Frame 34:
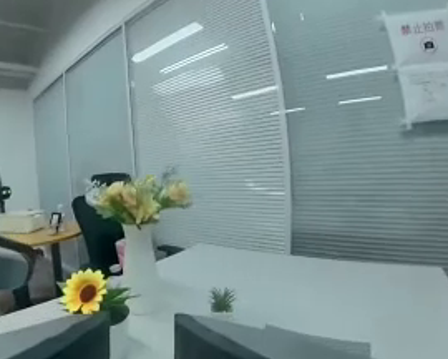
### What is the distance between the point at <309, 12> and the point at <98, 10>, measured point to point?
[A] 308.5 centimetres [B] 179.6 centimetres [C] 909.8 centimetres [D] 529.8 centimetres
[B]

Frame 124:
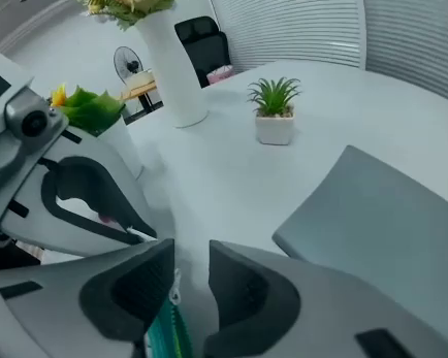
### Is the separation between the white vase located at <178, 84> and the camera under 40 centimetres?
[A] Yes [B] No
[A]

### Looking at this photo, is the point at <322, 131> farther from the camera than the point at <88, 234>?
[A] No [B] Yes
[B]

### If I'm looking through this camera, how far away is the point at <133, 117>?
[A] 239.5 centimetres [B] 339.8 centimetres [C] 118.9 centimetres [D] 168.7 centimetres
[A]

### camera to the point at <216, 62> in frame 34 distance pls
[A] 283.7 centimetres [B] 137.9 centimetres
[B]

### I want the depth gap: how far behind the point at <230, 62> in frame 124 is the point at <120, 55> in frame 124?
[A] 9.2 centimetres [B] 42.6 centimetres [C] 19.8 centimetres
[B]

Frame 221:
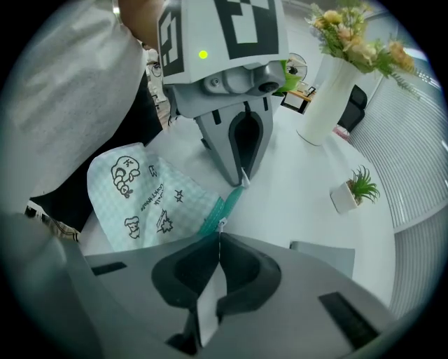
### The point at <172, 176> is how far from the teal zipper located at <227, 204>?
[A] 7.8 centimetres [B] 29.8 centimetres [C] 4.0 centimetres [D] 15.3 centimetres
[A]

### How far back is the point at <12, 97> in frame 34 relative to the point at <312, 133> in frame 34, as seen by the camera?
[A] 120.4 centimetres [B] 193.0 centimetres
[A]

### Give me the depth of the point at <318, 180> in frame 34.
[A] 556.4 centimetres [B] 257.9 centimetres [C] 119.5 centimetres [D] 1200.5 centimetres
[C]

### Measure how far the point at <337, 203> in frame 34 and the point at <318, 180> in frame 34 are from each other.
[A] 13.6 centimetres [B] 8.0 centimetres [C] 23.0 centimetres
[A]

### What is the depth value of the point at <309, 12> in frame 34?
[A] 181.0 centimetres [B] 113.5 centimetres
[B]

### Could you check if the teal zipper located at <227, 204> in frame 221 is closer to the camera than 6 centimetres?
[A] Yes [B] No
[B]

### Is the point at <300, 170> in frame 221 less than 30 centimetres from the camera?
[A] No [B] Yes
[B]

